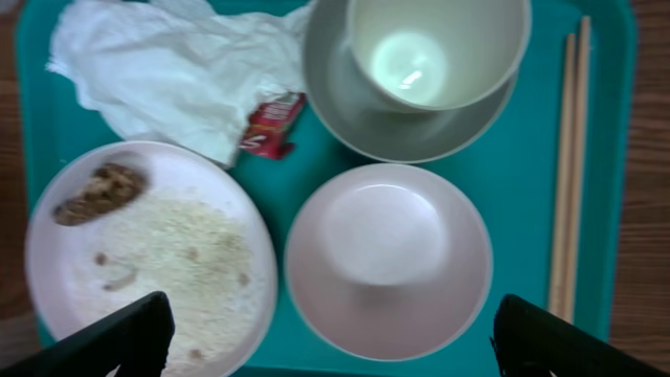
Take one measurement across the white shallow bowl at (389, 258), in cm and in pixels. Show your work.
Real size ≈ 12.5 cm
Opposite edges: (285, 262), (491, 262)
Apparent size = 491 − 285 = 206 px
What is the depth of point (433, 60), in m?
0.223
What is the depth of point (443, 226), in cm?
23.6
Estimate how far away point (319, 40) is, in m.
0.202
